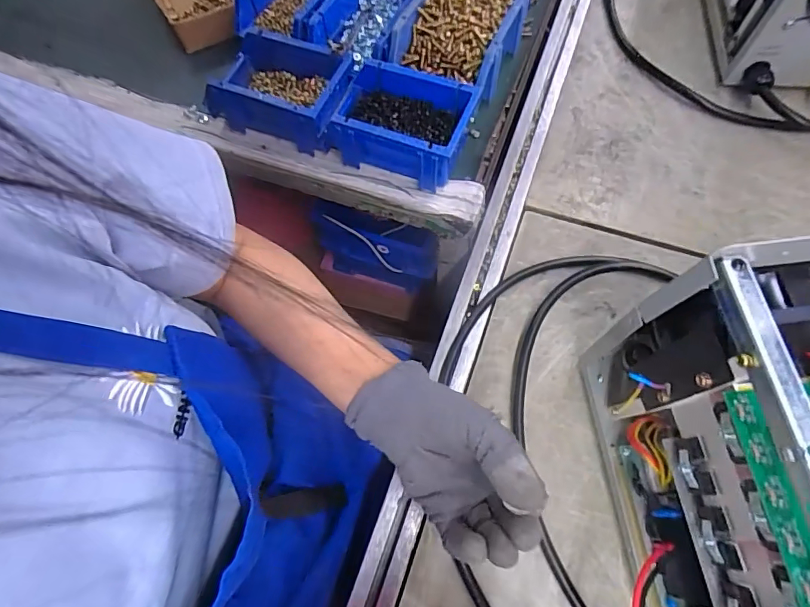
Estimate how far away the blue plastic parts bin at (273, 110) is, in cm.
56.2
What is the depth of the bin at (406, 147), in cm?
53.5
